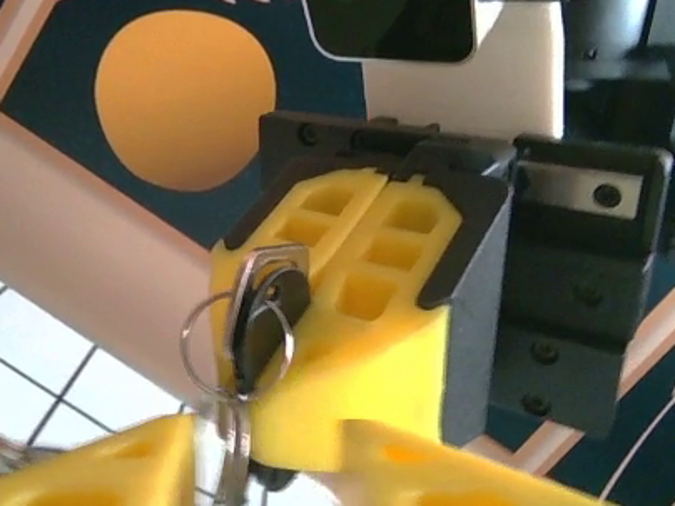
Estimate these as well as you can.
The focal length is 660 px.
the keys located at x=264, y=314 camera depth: 11.4 centimetres
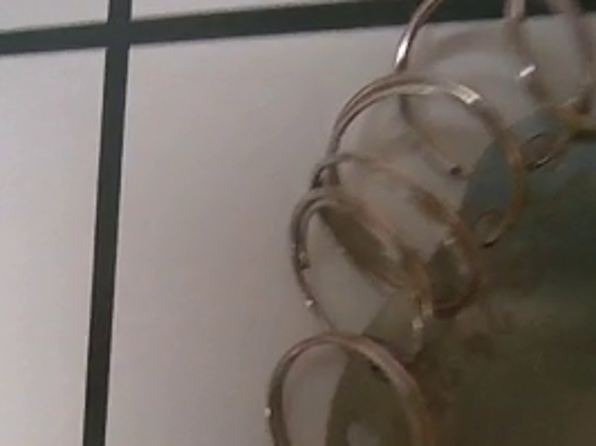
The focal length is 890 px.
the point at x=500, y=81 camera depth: 10.9 centimetres
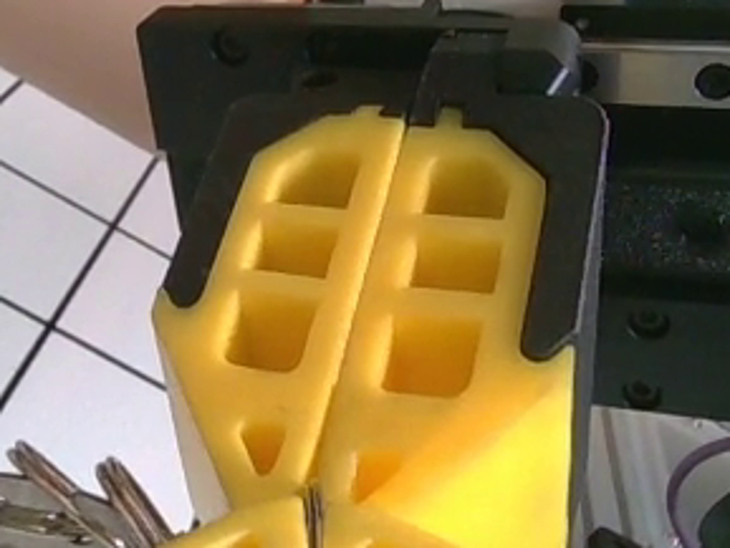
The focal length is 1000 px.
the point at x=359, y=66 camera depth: 15.4 centimetres
